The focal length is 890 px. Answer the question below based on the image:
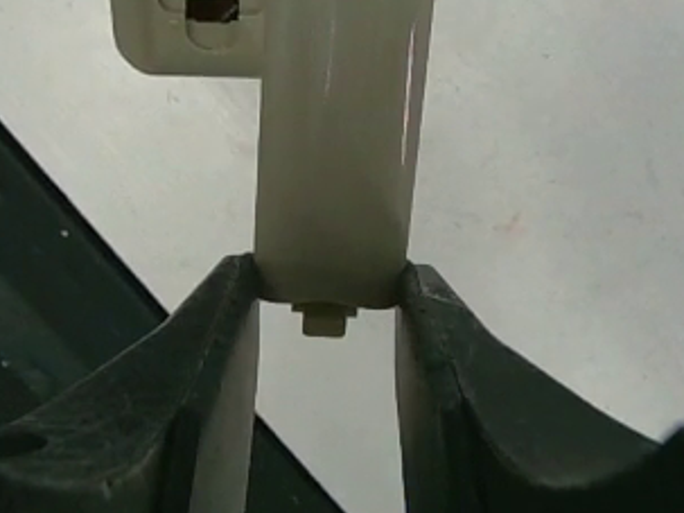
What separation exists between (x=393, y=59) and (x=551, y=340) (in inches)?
9.24

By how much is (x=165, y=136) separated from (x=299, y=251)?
0.672ft

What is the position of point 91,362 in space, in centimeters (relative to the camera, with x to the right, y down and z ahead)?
(-10.0, 4.2, 36.2)

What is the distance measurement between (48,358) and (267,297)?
0.815 feet

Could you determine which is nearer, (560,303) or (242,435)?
(242,435)

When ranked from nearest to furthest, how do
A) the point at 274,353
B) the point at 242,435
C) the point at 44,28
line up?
the point at 242,435 < the point at 44,28 < the point at 274,353

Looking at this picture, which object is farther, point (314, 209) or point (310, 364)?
point (310, 364)

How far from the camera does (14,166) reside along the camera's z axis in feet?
1.112

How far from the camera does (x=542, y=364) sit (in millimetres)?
344

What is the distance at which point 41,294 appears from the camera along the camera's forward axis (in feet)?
1.162

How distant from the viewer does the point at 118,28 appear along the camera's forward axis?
202 millimetres

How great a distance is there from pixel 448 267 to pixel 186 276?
10.0cm

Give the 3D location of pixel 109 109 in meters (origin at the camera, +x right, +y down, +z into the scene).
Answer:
(-0.086, -0.055, 0.326)

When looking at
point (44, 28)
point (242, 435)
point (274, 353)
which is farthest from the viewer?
point (274, 353)

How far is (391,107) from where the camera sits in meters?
0.127

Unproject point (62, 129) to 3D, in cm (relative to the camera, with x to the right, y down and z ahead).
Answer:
(-10.5, -4.8, 33.1)

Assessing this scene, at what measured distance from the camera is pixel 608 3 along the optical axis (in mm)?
296

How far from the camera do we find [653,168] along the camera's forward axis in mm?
314

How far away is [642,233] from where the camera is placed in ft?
1.059

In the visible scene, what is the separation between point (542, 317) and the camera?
0.338m

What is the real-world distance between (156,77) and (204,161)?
0.035m
